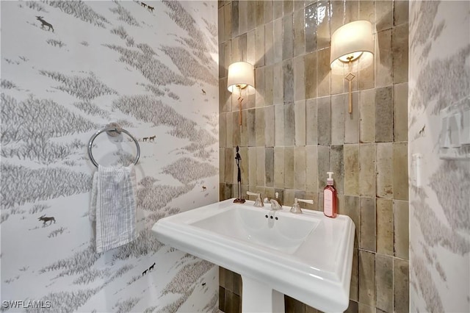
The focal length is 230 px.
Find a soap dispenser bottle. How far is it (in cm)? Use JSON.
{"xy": [330, 198], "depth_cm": 92.1}
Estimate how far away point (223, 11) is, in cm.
131.0
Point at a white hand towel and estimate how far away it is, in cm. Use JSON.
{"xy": [114, 206], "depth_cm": 85.1}
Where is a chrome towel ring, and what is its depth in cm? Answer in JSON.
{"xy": [112, 133], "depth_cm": 90.0}
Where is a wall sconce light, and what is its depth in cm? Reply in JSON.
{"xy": [352, 48], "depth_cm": 83.2}
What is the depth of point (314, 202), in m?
1.00
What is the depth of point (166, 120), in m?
1.07
